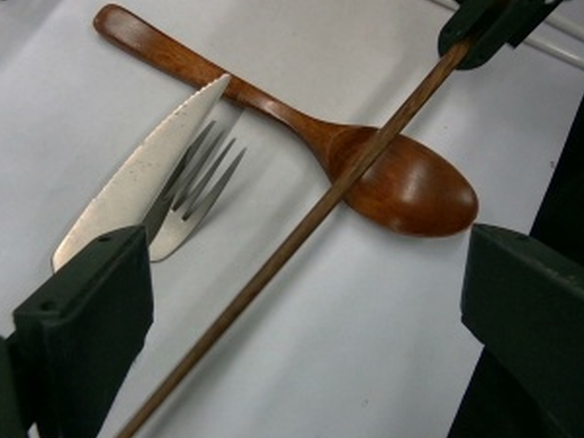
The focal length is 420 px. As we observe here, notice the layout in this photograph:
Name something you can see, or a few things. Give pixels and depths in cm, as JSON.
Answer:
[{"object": "chopstick", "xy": [300, 232], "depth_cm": 16.7}, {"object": "wooden spoon", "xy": [407, 183], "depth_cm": 17.3}, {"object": "serrated knife", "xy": [145, 170], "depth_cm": 15.8}, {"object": "fork", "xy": [197, 180], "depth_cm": 17.5}]

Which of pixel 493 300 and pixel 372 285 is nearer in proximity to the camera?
pixel 493 300

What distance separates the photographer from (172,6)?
7.70 inches

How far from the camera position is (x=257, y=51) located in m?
0.196

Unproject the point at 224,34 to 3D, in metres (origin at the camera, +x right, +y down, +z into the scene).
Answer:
(-0.032, -0.087, 0.196)

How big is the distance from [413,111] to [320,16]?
2.75 inches

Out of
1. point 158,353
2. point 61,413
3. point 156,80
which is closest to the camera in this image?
point 61,413

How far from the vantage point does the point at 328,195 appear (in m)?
0.169

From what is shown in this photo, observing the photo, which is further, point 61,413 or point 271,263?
point 271,263

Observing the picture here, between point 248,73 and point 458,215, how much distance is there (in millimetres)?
111

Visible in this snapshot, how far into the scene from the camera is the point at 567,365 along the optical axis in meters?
0.071

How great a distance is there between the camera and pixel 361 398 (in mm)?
168

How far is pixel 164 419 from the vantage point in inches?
6.14

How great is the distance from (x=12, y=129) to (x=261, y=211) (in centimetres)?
11.1

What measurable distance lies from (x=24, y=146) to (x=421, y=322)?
0.596ft

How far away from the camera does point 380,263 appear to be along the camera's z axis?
0.181 meters

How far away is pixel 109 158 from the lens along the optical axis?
0.576 ft

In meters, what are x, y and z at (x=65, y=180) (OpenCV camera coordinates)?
(-0.094, -0.016, 0.171)
